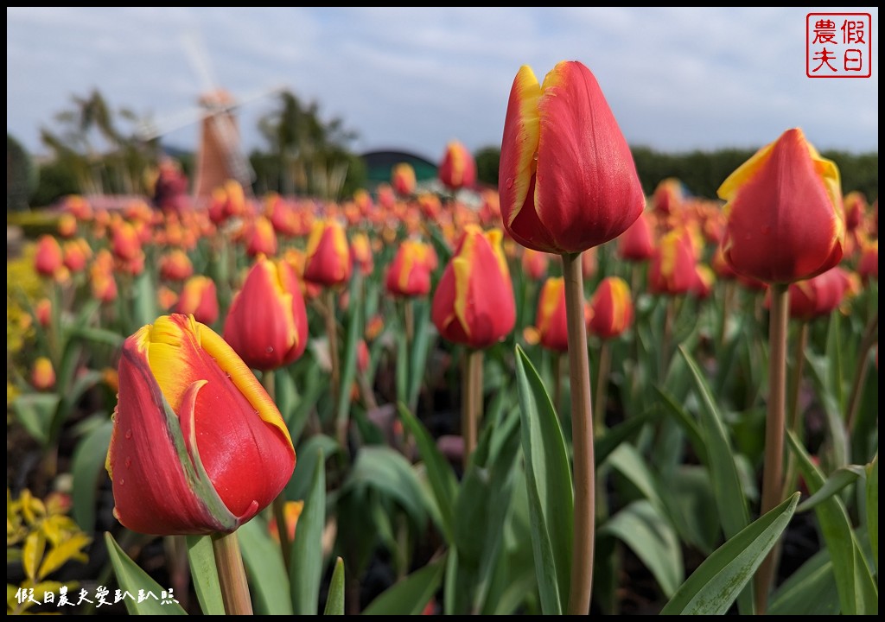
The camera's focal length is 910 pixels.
Which object, the red tulip at (192, 434) or the tulip stem at (581, 439), has more distance to the camera? Tell me briefly.
Probably the tulip stem.
What's the grasp width for the red tulip at (192, 434) (m)? No need to be exact. Tell me briefly.
0.05 metres, roughly.
Calculate the distance from the red tulip at (192, 434) to the tulip stem at (581, 439). I need it in m. No need to be exact. Tell me briefly.
About 0.14 metres.
0.02 metres wide hole, the tulip stem at (581, 439) pass or not
Reply YES or NO.
YES.
